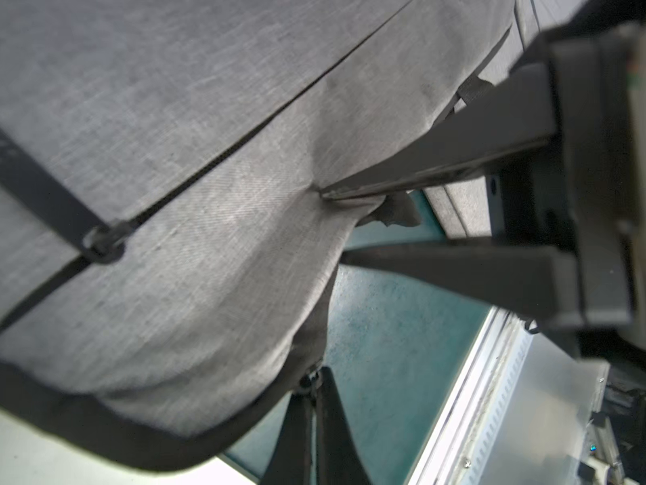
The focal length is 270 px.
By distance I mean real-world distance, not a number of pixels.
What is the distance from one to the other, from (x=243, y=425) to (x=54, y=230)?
3.43 inches

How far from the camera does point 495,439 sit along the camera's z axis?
0.384m

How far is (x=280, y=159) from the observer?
10.8cm

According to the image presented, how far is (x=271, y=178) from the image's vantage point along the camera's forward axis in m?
0.105

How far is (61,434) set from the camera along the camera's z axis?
0.258 feet

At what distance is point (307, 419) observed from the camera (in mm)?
72

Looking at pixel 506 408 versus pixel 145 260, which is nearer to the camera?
pixel 145 260

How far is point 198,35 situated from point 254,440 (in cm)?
21.3

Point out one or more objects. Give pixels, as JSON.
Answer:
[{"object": "floppy bag", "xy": [180, 273]}]

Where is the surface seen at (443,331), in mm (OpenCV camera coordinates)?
(134, 93, 310)

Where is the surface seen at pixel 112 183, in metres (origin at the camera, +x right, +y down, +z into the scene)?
(-0.060, -0.016, 0.074)

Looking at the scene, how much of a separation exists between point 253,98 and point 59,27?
5.6 centimetres

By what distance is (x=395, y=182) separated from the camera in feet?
0.351

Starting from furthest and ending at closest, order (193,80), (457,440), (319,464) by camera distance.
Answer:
1. (457,440)
2. (193,80)
3. (319,464)

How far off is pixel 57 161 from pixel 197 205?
3.6cm

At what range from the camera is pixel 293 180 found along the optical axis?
114mm

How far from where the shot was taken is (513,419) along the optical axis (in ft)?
1.367

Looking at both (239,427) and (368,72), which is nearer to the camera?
(239,427)
